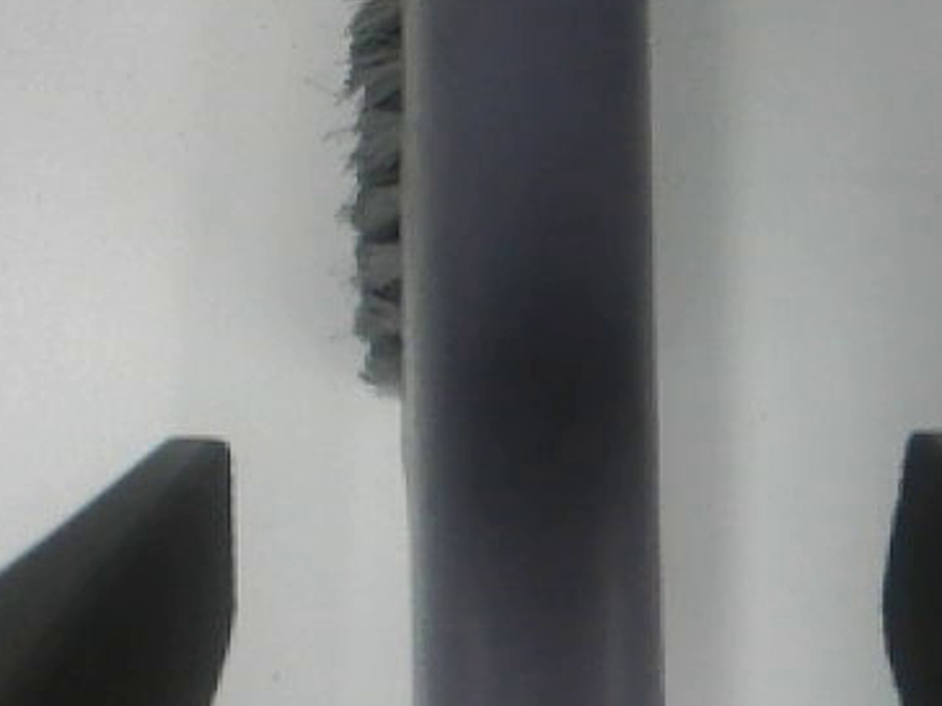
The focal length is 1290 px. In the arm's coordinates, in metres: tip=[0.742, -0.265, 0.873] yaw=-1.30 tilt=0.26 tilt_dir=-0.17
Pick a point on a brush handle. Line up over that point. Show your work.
Brush handle: pixel (526, 314)
Going straight down, the gripper lands at: (532, 438)
Gap right in the image ≈ 0.000 m
Gap up in the image ≈ 0.014 m
Image right, in the arm's axes = (cos(yaw), sin(yaw)) = (cos(-1.30), sin(-1.30)) = (0.267, -0.964)
Image up, in the arm's axes = (-sin(yaw), cos(yaw)) = (0.964, 0.267)
Move = gap right × image right + gap up × image up = 0.000 × (0.267, -0.964) + 0.014 × (0.964, 0.267) = (0.013, 0.004) m
Target = tip + move = (0.742, -0.265) + (0.013, 0.004) = (0.755, -0.261) m
Distance to move = √(0.013² + 0.004²) = 0.014 m
Lined up to begin with (within 0.02 m)? 0.014 < 0.02, so yes
